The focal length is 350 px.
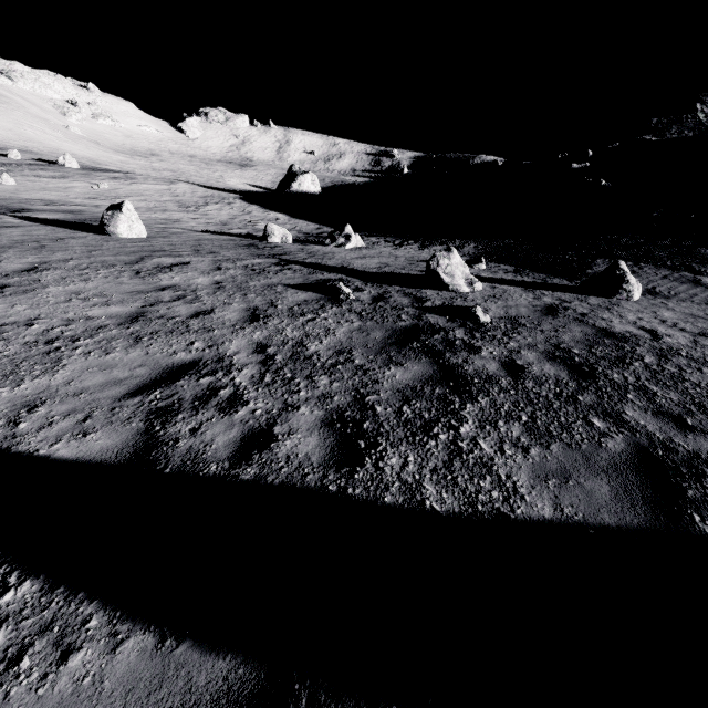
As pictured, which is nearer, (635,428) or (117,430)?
(117,430)

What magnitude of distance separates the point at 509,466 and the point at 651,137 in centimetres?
4868

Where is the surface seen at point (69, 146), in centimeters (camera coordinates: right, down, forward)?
(-5210, -3794, 6475)

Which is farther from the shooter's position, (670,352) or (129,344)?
(670,352)

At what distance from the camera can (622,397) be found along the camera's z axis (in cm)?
493

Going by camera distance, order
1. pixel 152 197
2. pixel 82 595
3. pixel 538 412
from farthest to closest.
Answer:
pixel 152 197, pixel 538 412, pixel 82 595

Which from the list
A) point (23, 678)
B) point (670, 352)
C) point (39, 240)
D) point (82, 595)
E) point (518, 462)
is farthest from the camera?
point (39, 240)

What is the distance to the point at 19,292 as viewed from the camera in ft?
22.9

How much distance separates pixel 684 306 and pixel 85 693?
1389cm

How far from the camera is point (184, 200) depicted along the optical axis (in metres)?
30.0

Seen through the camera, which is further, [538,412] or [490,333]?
[490,333]

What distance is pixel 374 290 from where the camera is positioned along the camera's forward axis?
380 inches

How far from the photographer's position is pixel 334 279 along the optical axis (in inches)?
407

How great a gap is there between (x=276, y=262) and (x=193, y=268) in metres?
2.70

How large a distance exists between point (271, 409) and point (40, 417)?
253cm

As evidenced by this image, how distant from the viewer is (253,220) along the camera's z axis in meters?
27.3

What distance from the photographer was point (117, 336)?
5801 millimetres

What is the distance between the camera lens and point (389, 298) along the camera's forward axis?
8.98 m

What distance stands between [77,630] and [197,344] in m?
4.08

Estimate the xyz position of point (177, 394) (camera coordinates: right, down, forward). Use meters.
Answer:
(-2.28, 0.52, 4.57)

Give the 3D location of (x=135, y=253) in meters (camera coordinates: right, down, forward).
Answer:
(-6.57, -3.01, 10.65)

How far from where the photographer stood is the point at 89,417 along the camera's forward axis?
404cm

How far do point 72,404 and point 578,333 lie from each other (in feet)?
27.6
